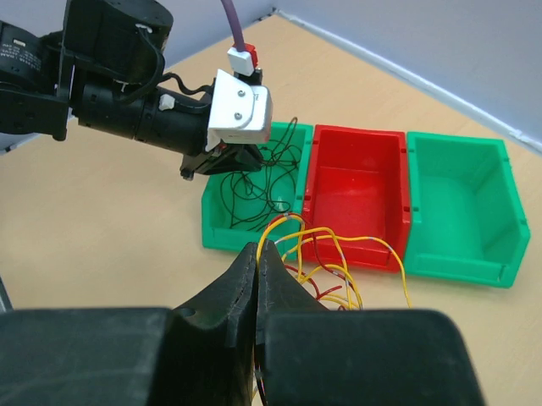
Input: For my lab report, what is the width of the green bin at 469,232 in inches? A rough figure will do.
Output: 5 inches.
